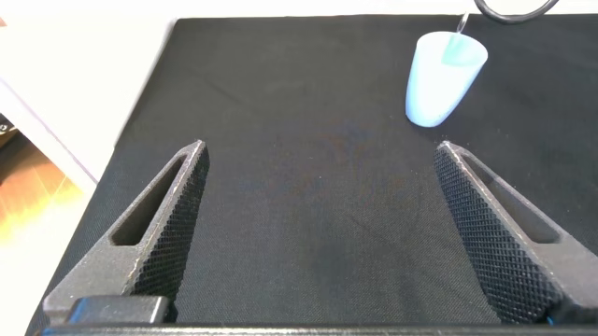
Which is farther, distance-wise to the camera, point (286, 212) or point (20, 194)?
point (20, 194)

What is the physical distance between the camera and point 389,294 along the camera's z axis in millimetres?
288

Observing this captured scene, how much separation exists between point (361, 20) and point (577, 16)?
16.80 inches

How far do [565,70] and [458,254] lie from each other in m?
0.41

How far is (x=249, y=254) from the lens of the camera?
31.7cm

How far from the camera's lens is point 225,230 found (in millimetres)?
335

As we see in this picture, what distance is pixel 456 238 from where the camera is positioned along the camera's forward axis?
12.63 inches

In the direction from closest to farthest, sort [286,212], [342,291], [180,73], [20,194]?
[342,291] → [286,212] → [180,73] → [20,194]

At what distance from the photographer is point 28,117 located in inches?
13.99

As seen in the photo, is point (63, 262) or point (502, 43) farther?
point (502, 43)

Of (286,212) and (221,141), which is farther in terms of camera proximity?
(221,141)

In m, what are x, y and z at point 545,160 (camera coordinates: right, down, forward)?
(0.320, -0.009, 0.379)

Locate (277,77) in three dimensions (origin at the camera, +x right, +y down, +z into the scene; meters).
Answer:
(-0.026, -0.146, 0.494)

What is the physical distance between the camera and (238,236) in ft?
1.08

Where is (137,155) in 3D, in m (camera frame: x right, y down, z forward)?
(-0.209, -0.015, 0.404)

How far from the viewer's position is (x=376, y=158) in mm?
388

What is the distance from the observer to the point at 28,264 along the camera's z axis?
89.4 cm

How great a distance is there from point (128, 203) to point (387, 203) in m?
0.30

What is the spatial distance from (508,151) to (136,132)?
50.7cm

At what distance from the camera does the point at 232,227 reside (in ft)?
1.10

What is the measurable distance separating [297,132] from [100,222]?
26.4 centimetres

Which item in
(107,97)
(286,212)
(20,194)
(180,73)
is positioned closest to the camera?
(286,212)

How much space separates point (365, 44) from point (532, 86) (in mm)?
271
